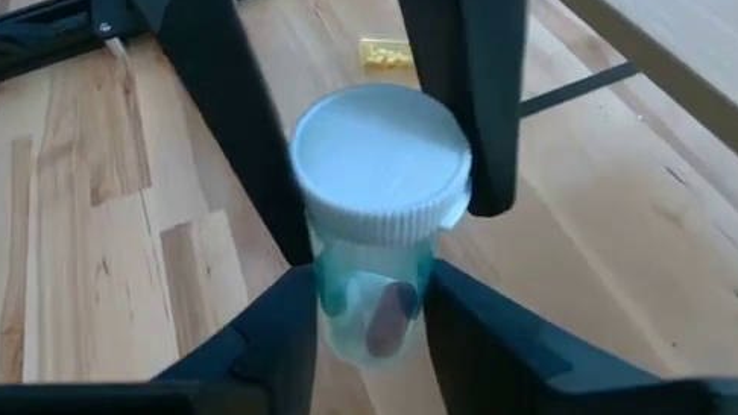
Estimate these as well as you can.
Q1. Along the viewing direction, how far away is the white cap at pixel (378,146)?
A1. approximately 7.7 centimetres

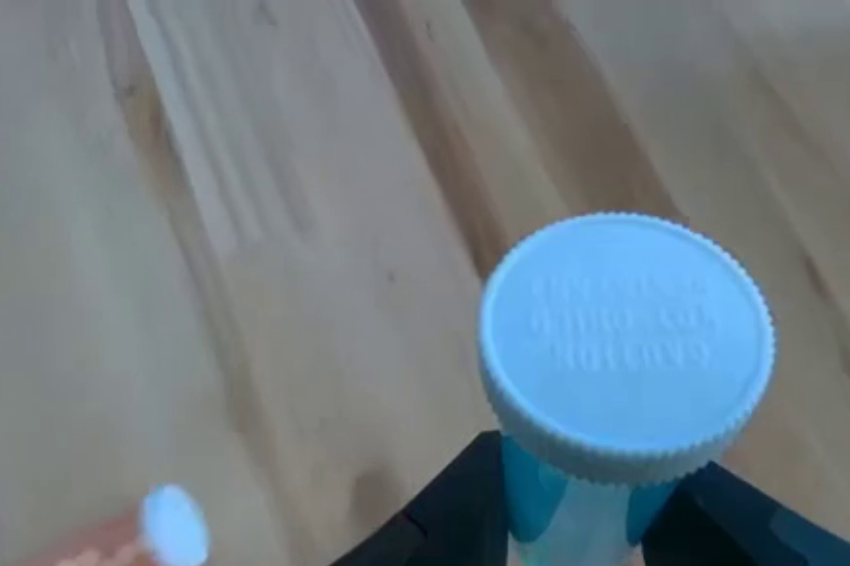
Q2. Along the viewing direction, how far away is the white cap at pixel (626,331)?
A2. approximately 5.4 centimetres

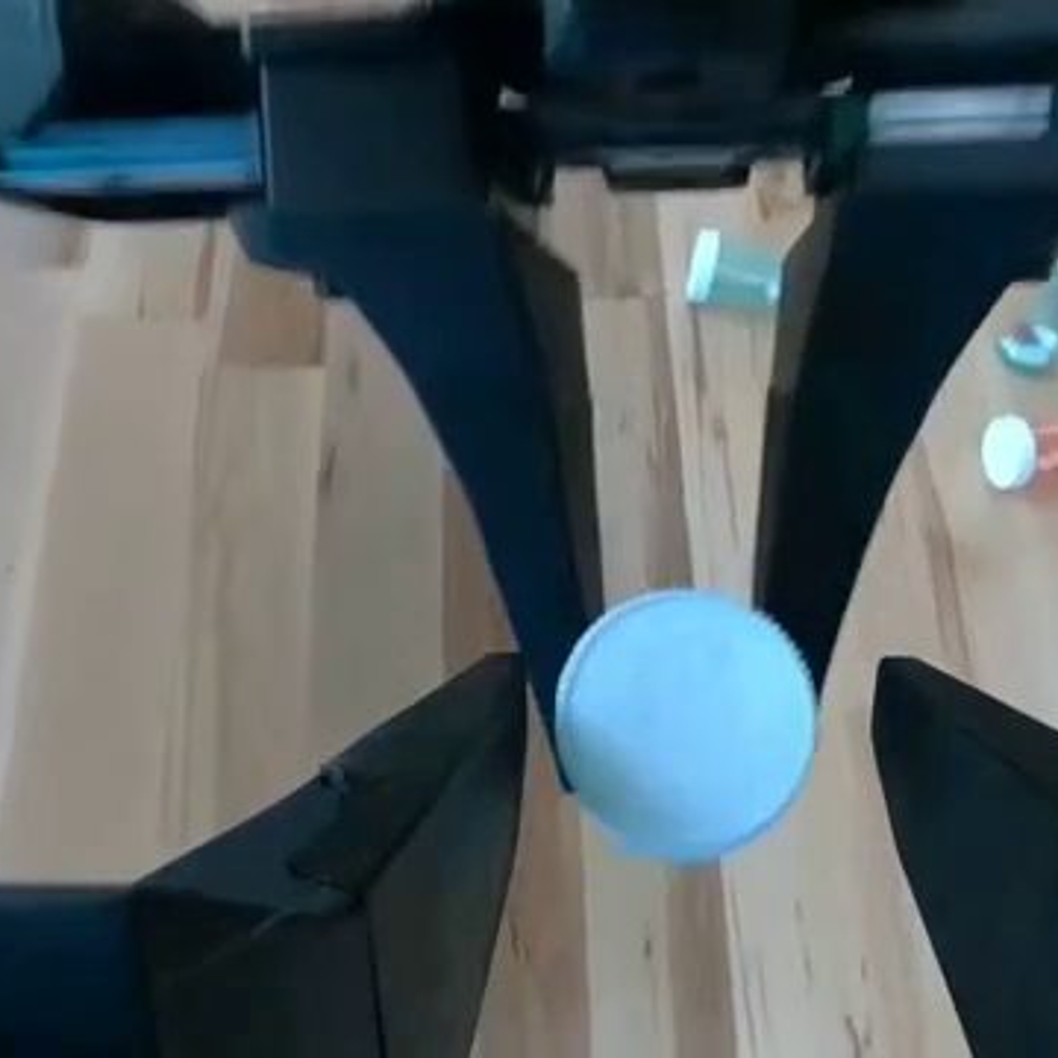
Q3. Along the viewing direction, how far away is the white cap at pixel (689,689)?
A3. approximately 9.5 centimetres

